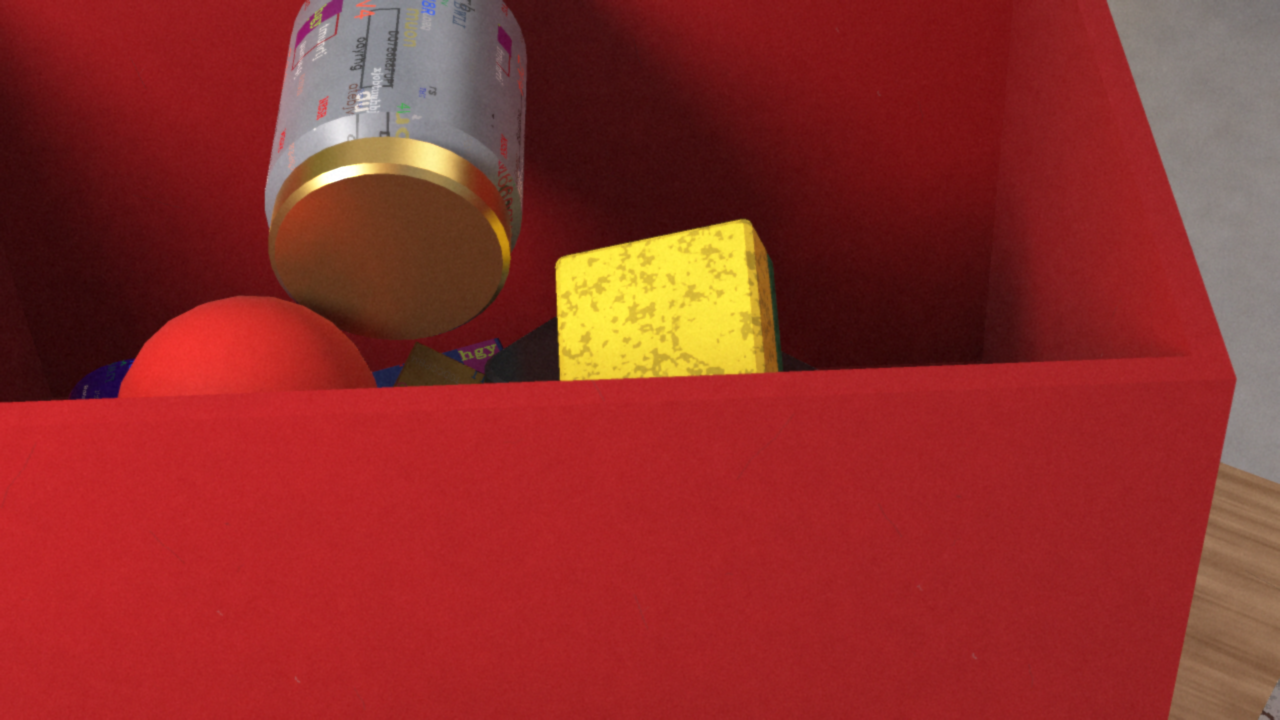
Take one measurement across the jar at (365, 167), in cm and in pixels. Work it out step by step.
True size ≈ 7.1 cm
Opposite edges: (270, 164), (523, 172)
Size in the image = √((523 - 270)² + (172 - 164)²) = 253 px
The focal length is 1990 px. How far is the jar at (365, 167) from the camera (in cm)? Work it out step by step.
Distance = focal length · true size / size in the image = 1990 · 7.1 / 253 = 55.8 cm
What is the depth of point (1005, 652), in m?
0.499
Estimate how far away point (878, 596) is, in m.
0.484
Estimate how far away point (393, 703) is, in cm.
51.1
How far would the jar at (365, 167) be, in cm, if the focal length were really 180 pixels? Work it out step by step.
Distance = focal length · true size / size in the image = 180 · 7.1 / 253 = 5.1 cm
